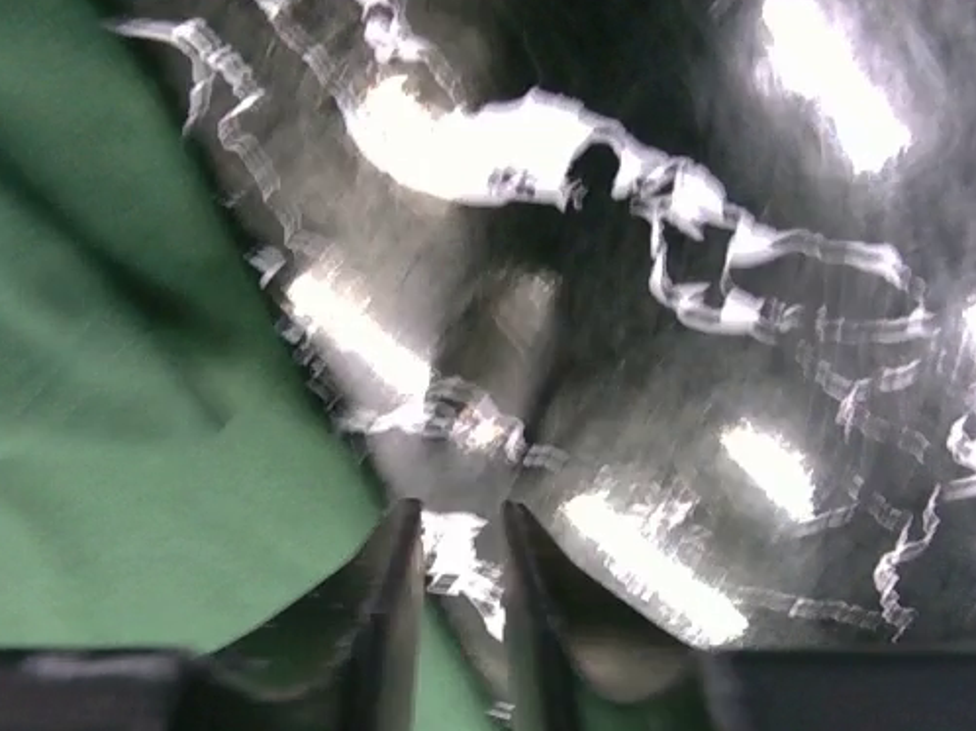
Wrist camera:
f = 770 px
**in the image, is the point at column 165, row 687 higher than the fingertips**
no

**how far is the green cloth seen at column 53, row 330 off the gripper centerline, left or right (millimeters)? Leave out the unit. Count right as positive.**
-68

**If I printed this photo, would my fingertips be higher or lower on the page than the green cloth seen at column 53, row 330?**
lower

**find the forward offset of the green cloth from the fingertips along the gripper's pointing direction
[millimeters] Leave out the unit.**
13

